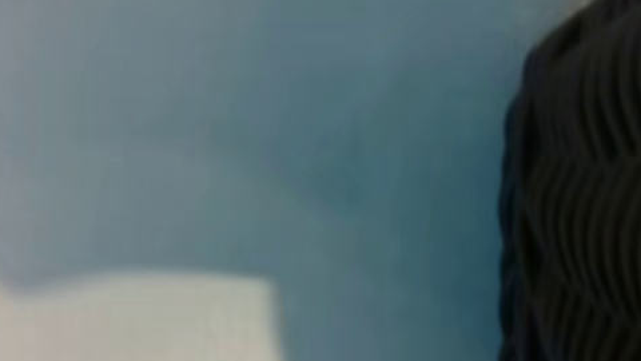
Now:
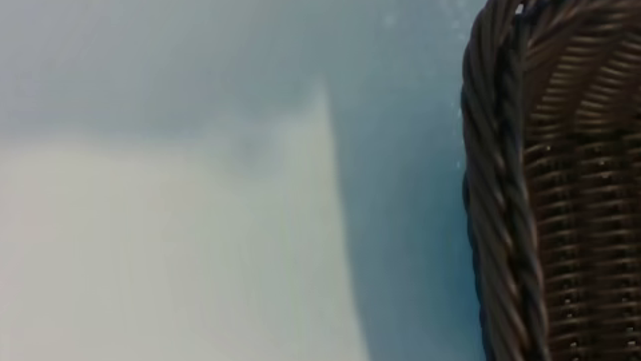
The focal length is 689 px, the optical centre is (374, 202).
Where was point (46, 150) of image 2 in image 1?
out of view
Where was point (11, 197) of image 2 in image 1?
out of view
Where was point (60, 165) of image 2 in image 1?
out of view
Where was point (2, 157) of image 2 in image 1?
out of view
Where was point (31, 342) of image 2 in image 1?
out of view
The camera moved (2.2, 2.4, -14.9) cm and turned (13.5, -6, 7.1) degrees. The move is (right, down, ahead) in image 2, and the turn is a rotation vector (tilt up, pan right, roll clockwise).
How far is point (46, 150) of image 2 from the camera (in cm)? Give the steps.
Same point in image 1: out of view, so can't triangulate
Estimated depth ≈ 26.9 cm
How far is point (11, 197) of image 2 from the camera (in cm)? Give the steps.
Same point in image 1: out of view, so can't triangulate
Estimated depth ≈ 26.7 cm
